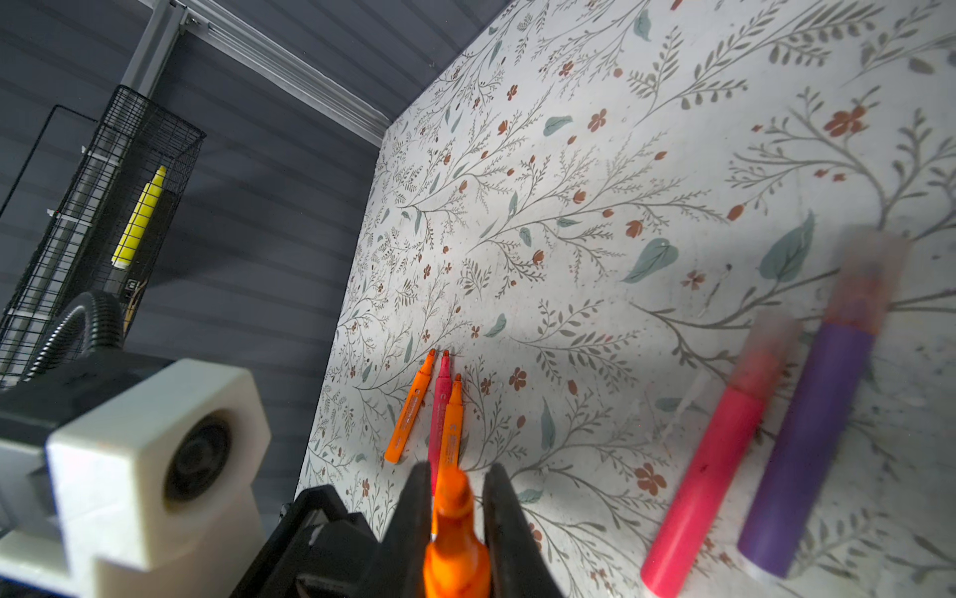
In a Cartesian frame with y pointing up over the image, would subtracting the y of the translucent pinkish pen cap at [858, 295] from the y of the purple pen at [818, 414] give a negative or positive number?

Negative.

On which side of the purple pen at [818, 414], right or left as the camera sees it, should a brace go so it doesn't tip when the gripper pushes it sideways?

Right.

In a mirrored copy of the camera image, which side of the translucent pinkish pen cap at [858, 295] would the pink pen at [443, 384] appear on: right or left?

Right.

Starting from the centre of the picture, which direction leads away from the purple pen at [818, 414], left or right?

Left.

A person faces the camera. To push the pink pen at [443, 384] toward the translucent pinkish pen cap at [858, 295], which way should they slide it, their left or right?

Left.

